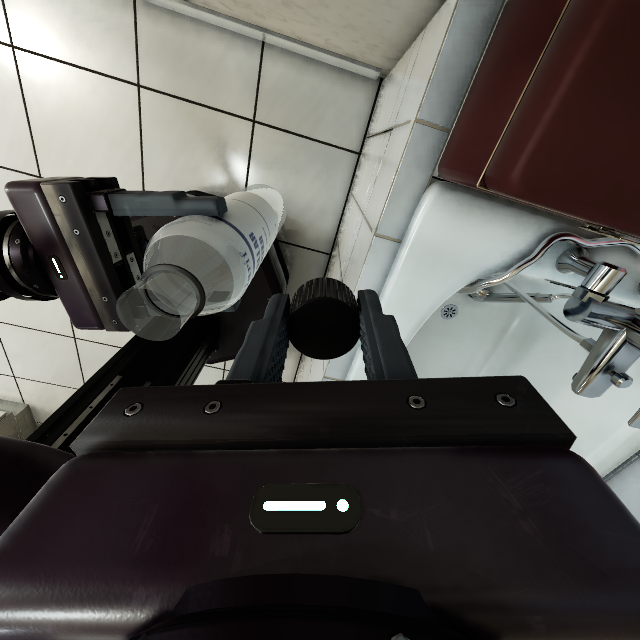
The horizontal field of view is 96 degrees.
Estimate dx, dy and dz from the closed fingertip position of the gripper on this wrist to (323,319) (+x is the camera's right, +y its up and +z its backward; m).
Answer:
(-0.001, -0.007, 0.022)

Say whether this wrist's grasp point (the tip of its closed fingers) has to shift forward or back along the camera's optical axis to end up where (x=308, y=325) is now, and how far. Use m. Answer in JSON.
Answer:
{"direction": "back", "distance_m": 0.020}

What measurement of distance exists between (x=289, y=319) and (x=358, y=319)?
3.4 cm

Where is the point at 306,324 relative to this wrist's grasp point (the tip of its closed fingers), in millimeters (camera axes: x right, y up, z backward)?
(-9, -10, 20)

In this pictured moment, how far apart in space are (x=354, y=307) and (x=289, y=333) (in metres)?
0.04

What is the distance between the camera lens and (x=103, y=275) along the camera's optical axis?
21.0 cm

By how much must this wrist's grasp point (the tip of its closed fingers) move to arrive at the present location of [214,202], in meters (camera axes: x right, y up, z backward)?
(-0.074, 0.073, -0.032)

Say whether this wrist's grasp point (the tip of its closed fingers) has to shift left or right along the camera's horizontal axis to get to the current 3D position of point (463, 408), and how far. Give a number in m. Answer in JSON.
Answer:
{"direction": "right", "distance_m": 0.031}

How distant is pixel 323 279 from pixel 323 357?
0.138 feet

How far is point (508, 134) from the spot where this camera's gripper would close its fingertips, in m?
0.23

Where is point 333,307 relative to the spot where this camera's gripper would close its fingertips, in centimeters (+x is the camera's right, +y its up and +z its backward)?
(0.4, -0.1, 2.5)

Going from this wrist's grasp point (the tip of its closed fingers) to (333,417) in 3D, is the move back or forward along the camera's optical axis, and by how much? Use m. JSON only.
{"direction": "back", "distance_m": 0.097}

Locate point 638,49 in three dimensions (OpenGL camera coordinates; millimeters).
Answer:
(204, 173, -184)

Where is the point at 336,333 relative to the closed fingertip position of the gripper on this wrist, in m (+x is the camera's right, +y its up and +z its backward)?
(0.006, -0.014, 0.018)

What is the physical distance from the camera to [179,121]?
0.84 meters

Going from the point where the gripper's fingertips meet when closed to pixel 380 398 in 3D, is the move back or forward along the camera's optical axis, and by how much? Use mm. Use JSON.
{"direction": "back", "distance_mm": 93}

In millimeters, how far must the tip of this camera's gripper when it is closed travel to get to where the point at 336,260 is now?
706

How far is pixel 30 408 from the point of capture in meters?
1.48

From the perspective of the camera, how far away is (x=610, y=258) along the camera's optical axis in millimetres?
437

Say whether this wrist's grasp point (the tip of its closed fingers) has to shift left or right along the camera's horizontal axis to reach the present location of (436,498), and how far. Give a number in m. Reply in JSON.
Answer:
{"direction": "right", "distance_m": 0.018}
